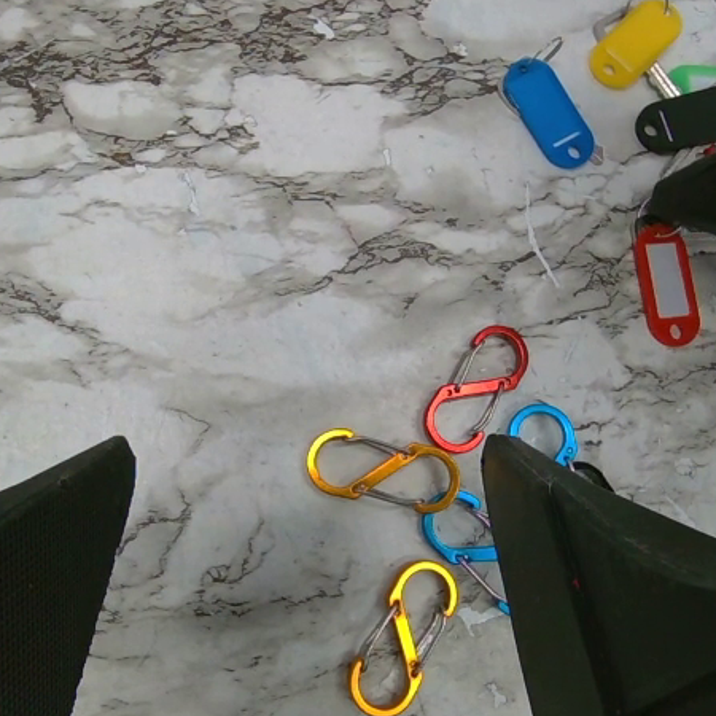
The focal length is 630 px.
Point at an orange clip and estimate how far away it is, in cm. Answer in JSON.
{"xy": [416, 654], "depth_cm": 19.9}
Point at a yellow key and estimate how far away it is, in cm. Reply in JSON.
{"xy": [635, 45], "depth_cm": 25.8}
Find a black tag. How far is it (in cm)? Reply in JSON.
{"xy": [699, 118], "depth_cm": 25.3}
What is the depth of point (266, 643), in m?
0.195
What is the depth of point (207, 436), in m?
0.204
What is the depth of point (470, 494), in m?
0.211
